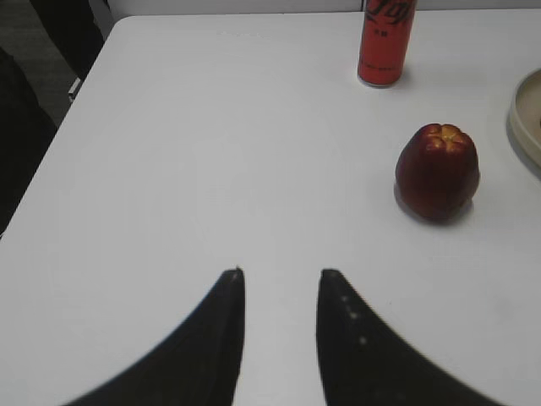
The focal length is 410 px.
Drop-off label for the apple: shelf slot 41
Question: Tell me the distance from the camera to the point at [301, 357]. In inches, please.
Answer: About 12.4in from the camera.

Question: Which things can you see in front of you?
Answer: Apple, red can, part of a bowl, white table, gripper fingers

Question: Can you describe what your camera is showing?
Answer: A white tabletop holds a dark red apple, a red can at the far edge and part of a pale round bowl or dish on the right, with two dark gripper fingers in the foreground.

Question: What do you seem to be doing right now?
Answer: I may be about to pick something up from the table, as my gripper is open and empty.

Question: I need to know which of the dark red apple located at [437, 172] and the red can located at [385, 43] is farther from the camera.
Answer: The red can is the more distant one.

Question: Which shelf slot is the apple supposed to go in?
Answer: Slot 41

